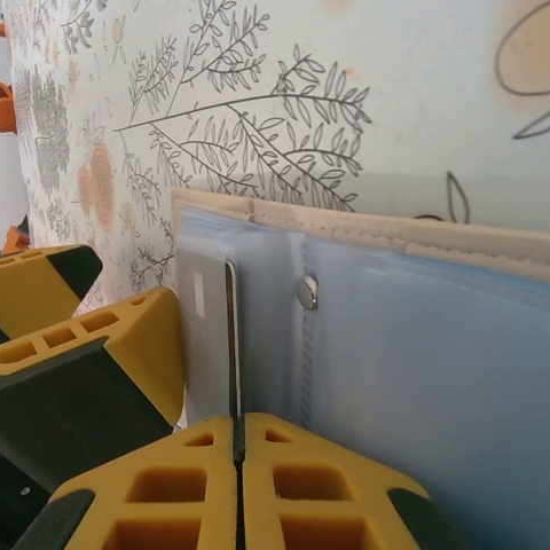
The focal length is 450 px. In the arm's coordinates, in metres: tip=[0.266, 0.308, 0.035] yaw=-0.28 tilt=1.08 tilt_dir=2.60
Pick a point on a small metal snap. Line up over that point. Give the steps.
Small metal snap: pixel (307, 293)
Going straight down, the gripper lands at: (302, 418)
Gap right in the picture ~ 0.000 m
Gap up in the picture ~ 0.029 m
Picture right, in the arm's axes = (cos(yaw), sin(yaw)) = (cos(-0.28), sin(-0.28)) = (0.961, -0.276)
Picture up, in the arm's axes = (-sin(yaw), cos(yaw)) = (0.276, 0.961)
Move = gap right * picture right + gap up * picture up = 0.000 * (0.961, -0.276) + 0.029 * (0.276, 0.961) = (0.008, 0.028) m
New position = tip + move = (0.266, 0.308) + (0.008, 0.028) = (0.274, 0.336) m
Distance to move = sqrt(0.008**2 + 0.028**2) = 0.029 m
Lined up before the move (within 0.02 m)? 0.029 >= 0.02, so no
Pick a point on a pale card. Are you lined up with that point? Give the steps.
Pale card: pixel (222, 332)
Going straight down, the gripper lands at: (302, 418)
Gap right in the picture ~ -0.023 m
Gap up in the picture ~ 0.014 m
Picture right, in the arm's axes = (cos(yaw), sin(yaw)) = (cos(-0.28), sin(-0.28)) = (0.961, -0.276)
Picture up, in the arm's axes = (-sin(yaw), cos(yaw)) = (0.276, 0.961)
Move = gap right * picture right + gap up * picture up = -0.023 * (0.961, -0.276) + 0.014 * (0.276, 0.961) = (-0.018, 0.020) m
New position = tip + move = (0.266, 0.308) + (-0.018, 0.020) = (0.248, 0.328) m
Distance to move = sqrt((-0.018)**2 + 0.020**2) = 0.027 m
Lined up (within 0.02 m)? 0.027 >= 0.02, so no
